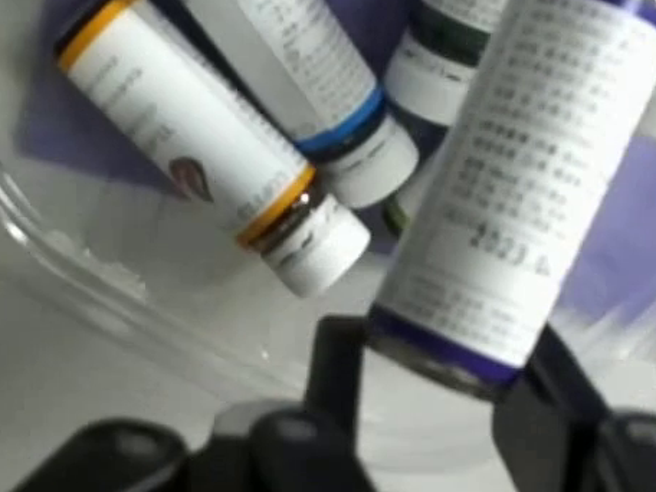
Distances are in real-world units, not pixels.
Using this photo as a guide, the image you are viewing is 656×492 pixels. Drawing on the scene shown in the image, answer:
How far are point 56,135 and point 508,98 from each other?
130 millimetres

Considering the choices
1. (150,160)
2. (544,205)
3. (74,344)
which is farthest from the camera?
(74,344)

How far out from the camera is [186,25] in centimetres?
22.7

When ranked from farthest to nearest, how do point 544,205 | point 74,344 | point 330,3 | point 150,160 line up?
point 74,344 > point 150,160 > point 330,3 > point 544,205

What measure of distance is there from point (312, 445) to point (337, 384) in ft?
0.07

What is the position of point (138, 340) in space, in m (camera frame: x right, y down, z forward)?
(-0.051, 0.025, 0.280)

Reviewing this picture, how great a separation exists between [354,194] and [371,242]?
0.084 ft

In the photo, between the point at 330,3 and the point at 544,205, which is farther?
the point at 330,3

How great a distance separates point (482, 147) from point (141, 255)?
0.13 meters

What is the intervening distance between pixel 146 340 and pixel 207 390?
0.93 inches

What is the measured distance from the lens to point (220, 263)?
0.27 meters

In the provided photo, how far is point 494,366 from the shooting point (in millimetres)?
158

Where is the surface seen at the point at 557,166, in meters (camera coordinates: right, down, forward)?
(0.032, -0.011, 0.154)

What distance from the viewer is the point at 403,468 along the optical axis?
0.31 meters

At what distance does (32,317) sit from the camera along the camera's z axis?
275mm

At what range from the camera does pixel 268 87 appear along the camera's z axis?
22.1cm

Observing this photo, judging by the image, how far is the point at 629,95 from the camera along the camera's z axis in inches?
6.13

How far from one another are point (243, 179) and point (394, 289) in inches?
2.87

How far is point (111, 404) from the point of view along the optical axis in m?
0.29

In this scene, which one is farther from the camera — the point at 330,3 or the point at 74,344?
the point at 74,344

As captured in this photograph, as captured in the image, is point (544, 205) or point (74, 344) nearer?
point (544, 205)

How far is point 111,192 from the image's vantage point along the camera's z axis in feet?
0.84

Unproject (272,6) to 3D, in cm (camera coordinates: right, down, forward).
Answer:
(-1.1, -4.8, 21.2)
